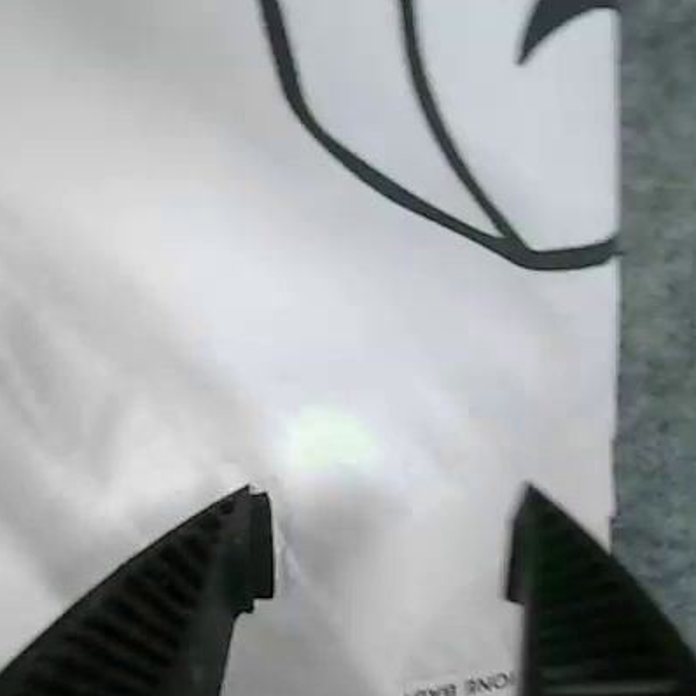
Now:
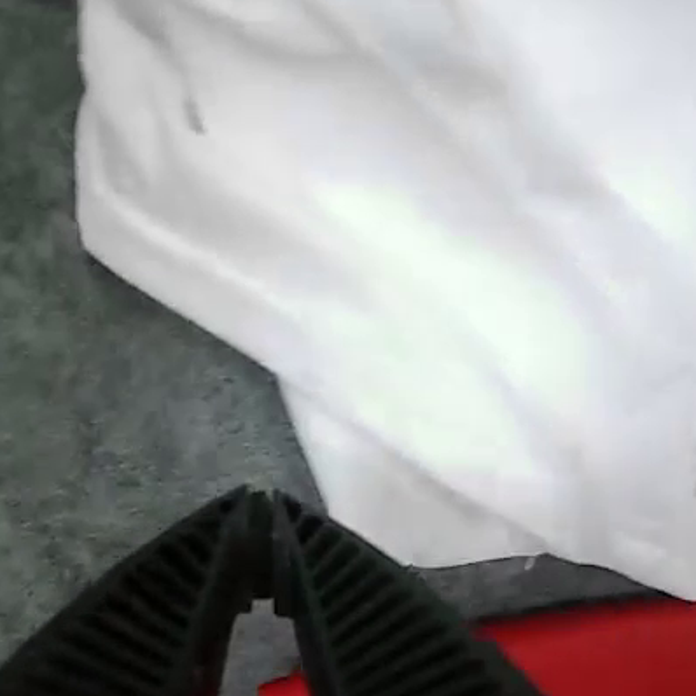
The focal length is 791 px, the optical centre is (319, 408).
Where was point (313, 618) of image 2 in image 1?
on the gripper
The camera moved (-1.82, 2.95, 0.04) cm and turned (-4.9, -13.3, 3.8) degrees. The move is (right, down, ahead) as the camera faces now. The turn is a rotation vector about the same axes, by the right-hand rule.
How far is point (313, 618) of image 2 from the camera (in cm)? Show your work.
In image 1: it moves with the camera, so can't triangulate
Depth by eye ≈ 10.4 cm
